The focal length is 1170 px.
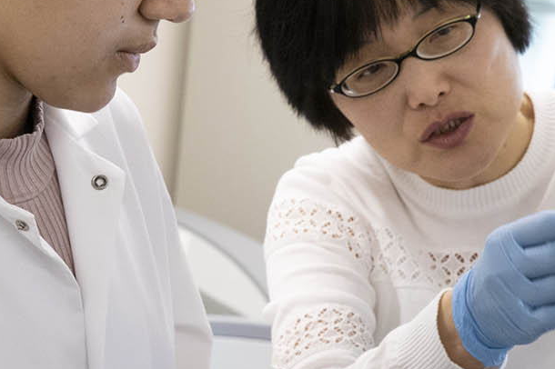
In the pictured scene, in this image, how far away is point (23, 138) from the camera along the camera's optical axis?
3.46 feet

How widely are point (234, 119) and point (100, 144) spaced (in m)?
1.46

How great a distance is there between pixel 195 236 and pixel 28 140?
1379 millimetres

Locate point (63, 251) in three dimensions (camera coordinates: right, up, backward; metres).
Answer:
(-0.19, -0.06, -1.06)

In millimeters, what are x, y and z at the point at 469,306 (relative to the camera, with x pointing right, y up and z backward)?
(175, -111, -1069)

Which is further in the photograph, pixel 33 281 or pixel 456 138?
pixel 456 138

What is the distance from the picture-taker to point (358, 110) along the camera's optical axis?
1.24 m

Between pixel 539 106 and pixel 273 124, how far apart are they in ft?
4.26

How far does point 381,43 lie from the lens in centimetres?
122

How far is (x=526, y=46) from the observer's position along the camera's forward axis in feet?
4.43

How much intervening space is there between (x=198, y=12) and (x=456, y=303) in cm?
161

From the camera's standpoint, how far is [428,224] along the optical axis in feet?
4.35

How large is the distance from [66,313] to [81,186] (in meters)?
0.13

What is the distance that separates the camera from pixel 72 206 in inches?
42.2

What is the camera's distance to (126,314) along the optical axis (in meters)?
1.07

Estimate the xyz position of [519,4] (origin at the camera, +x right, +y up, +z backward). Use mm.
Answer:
(269, 201, -1303)

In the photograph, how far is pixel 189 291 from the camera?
1.24 metres

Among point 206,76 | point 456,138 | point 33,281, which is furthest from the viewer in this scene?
point 206,76

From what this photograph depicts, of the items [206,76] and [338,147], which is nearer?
[338,147]

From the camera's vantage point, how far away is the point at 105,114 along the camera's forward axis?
119 centimetres

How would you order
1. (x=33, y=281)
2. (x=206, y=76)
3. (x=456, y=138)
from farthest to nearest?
(x=206, y=76) > (x=456, y=138) > (x=33, y=281)

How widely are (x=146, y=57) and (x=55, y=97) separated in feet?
5.01

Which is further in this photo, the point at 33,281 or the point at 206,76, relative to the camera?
the point at 206,76
